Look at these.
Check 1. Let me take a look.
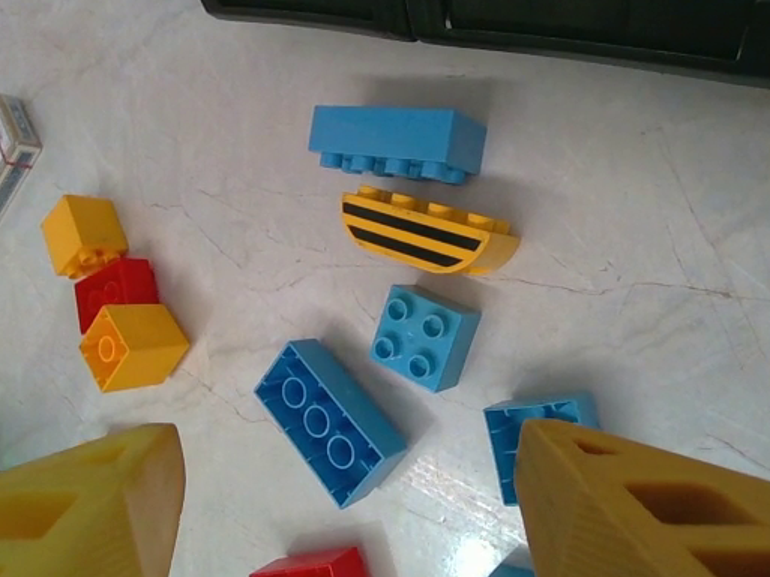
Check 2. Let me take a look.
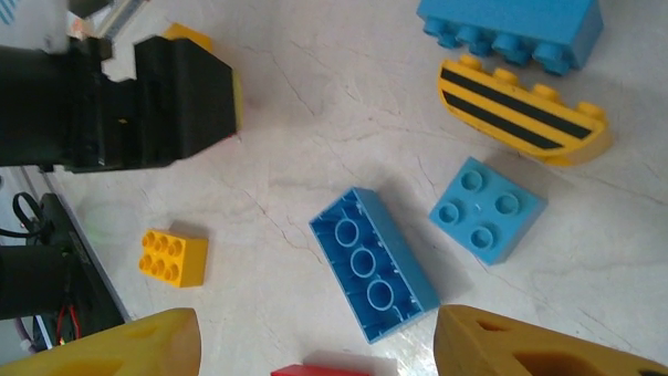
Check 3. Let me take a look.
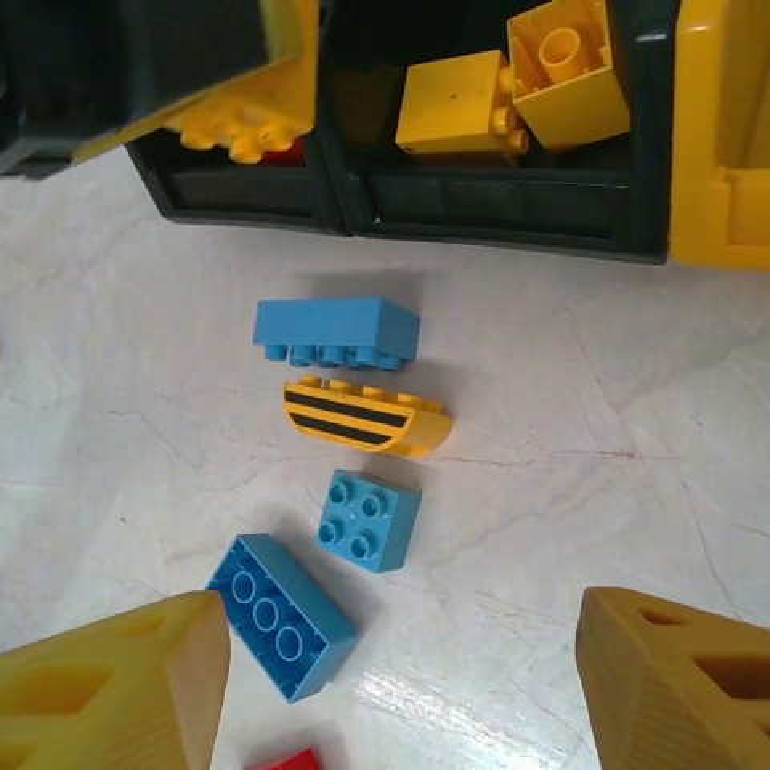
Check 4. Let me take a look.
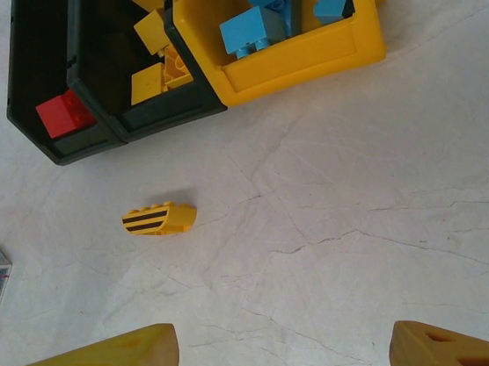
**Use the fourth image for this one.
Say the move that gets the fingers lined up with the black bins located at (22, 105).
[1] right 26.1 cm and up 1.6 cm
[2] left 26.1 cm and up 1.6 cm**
2

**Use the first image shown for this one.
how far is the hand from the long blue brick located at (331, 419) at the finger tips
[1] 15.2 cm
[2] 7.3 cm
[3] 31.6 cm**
1

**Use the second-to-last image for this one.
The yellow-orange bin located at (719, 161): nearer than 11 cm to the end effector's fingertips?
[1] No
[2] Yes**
1

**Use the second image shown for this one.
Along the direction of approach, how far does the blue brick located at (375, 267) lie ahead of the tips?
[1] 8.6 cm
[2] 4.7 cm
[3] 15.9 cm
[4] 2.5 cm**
1

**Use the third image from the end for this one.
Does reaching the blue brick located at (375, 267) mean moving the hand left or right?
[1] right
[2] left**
1

